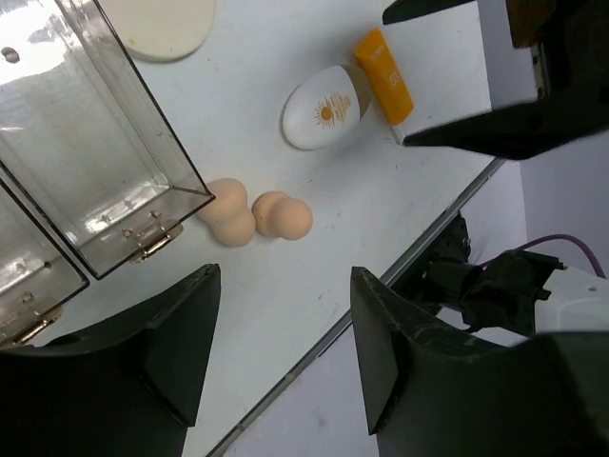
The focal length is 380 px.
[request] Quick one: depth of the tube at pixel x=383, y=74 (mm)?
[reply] 366 millimetres
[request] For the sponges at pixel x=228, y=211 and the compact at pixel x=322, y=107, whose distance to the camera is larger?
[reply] the compact
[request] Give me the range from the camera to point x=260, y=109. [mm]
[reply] 305 millimetres
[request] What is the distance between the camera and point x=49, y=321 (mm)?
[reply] 198 millimetres
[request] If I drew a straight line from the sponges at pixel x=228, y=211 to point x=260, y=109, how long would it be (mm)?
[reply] 97 millimetres
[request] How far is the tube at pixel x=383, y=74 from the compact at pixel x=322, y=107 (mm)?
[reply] 95 millimetres
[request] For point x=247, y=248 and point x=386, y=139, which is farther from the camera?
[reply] point x=386, y=139
